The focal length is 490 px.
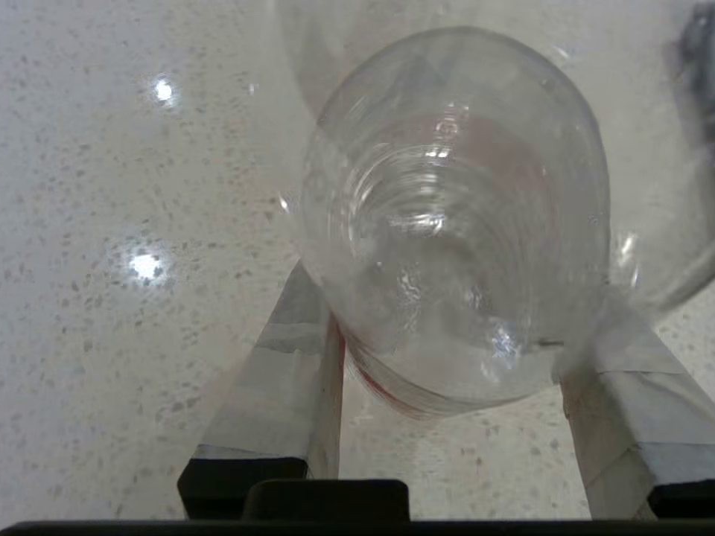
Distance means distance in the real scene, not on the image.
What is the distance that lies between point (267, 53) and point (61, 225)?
13.2 cm

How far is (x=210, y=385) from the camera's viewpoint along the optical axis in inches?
8.09

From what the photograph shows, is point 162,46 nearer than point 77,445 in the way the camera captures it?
No

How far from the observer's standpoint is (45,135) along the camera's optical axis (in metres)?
0.25

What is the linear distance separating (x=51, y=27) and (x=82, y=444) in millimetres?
216

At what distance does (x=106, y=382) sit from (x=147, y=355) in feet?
0.06

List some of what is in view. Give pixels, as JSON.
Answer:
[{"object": "bottle", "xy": [453, 224]}]

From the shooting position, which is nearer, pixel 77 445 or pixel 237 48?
pixel 77 445

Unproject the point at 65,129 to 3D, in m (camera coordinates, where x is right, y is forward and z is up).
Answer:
(-0.142, 0.251, 0.068)

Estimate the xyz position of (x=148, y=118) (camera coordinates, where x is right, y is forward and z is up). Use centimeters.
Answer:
(-10.2, 25.1, 7.4)

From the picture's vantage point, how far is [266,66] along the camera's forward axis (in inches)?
10.26

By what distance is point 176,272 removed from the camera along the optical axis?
0.22 meters

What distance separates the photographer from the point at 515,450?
19.1cm

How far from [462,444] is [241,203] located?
0.14 m

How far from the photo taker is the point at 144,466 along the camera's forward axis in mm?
197

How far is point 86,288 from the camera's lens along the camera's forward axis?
0.22 meters

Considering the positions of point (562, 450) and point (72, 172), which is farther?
point (72, 172)

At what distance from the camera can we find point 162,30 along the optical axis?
0.27m
